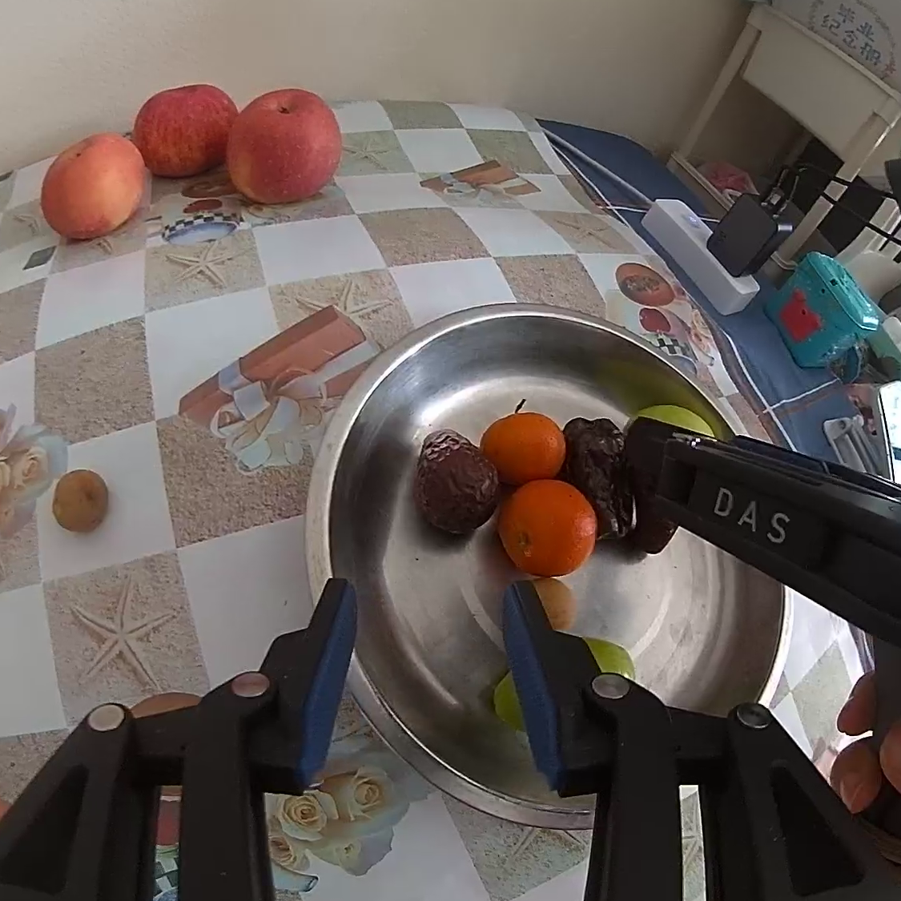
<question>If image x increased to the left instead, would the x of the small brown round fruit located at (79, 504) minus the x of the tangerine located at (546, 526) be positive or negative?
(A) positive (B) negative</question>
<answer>A</answer>
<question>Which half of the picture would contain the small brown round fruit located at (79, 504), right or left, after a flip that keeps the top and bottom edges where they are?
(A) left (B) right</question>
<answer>B</answer>
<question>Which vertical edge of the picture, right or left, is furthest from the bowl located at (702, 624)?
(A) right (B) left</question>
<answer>B</answer>
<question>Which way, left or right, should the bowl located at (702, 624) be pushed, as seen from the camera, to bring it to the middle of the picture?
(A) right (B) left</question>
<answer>B</answer>
